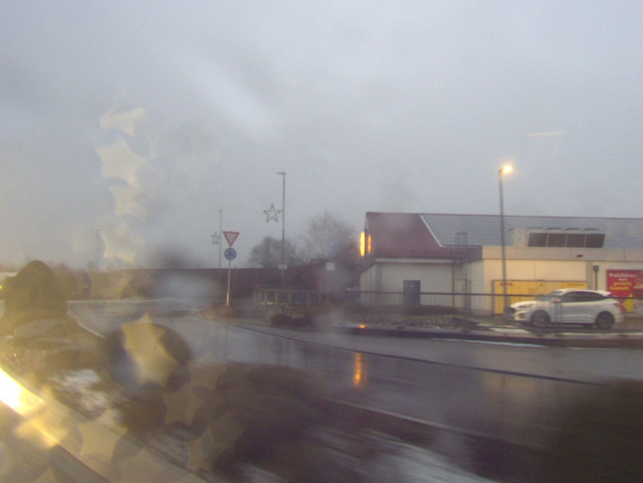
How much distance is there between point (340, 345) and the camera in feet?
43.5

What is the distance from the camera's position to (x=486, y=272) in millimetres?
30661

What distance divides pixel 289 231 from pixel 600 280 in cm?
1938

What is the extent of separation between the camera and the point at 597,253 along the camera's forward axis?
30.4 m

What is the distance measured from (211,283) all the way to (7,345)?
143ft

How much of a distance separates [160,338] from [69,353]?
3995mm

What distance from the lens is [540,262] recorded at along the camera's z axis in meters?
30.6

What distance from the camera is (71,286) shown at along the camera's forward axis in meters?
34.1

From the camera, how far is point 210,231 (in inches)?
1045

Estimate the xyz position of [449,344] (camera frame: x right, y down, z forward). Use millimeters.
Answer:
(3220, 2502, 13106)

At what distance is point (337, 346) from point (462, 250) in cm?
2252

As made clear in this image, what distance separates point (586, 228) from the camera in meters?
31.9

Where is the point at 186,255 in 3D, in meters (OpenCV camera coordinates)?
(-6.34, 0.65, 26.21)

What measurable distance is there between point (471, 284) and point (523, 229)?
15.2 ft

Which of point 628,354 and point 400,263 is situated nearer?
point 628,354

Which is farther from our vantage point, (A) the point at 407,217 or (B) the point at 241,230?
(A) the point at 407,217

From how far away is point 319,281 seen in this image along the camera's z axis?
3654 centimetres

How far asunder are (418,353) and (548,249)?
21.9 meters

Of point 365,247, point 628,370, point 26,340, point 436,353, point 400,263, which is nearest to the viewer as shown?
point 26,340

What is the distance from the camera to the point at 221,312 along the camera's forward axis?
2248cm

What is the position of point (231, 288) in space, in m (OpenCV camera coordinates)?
(-8.71, 4.53, 53.68)

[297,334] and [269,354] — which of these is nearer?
[297,334]

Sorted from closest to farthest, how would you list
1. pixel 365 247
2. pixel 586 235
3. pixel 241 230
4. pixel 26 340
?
pixel 26 340 < pixel 241 230 < pixel 586 235 < pixel 365 247
